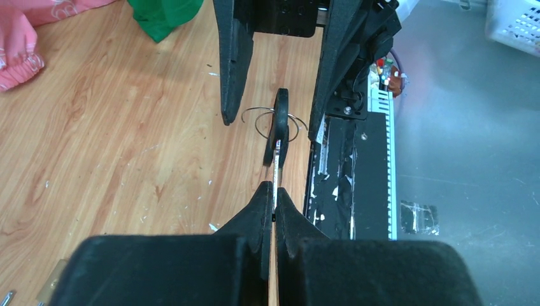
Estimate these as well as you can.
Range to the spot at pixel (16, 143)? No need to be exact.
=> 39 cm
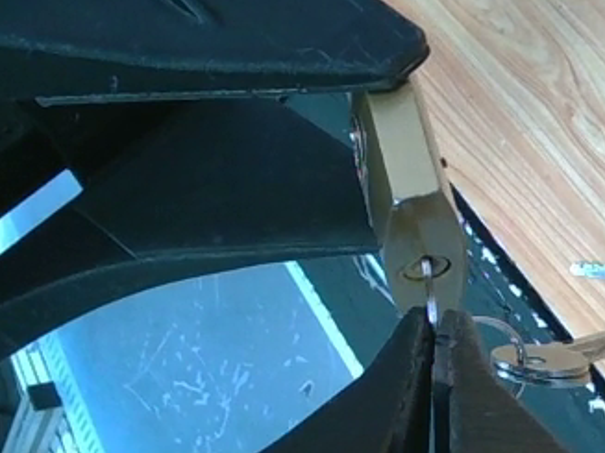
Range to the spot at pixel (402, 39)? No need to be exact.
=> 14 cm
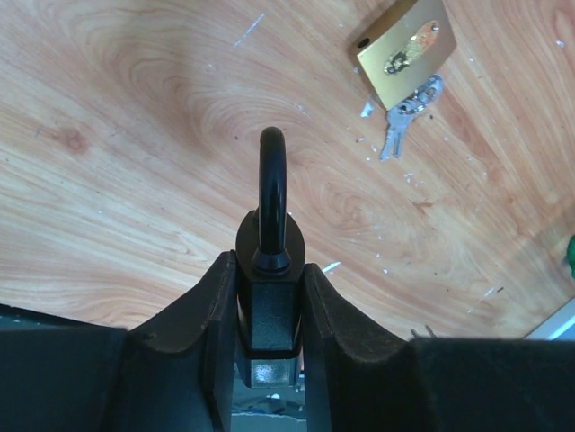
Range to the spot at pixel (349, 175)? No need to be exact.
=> 28 cm
